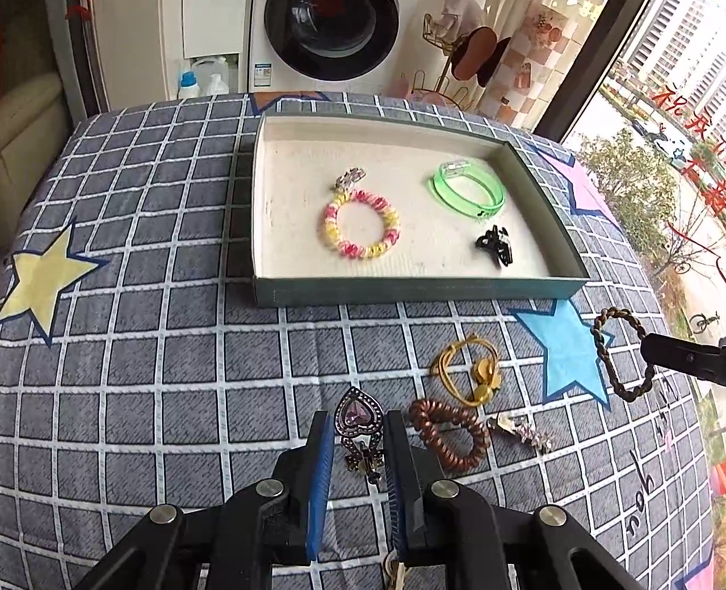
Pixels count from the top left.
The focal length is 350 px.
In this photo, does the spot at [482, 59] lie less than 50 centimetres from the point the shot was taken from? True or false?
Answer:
False
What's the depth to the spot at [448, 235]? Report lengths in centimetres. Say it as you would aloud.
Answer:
Thirty centimetres
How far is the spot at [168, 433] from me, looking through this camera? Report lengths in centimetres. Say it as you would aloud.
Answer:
Eighteen centimetres
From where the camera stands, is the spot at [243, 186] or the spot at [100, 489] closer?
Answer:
The spot at [100, 489]
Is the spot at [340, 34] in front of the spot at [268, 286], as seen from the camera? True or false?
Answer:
False
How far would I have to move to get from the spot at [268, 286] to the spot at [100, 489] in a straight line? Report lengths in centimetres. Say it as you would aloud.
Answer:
Seventeen centimetres
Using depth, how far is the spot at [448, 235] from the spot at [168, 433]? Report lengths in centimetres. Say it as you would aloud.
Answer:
Twenty-seven centimetres
